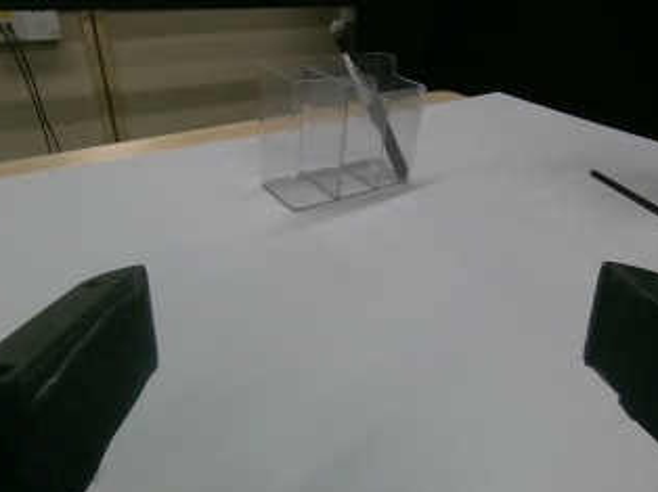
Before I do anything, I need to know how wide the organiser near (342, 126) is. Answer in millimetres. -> 133
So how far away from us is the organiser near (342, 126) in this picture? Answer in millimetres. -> 339
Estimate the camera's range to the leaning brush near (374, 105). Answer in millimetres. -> 346
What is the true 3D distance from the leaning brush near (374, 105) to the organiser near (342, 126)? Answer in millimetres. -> 31
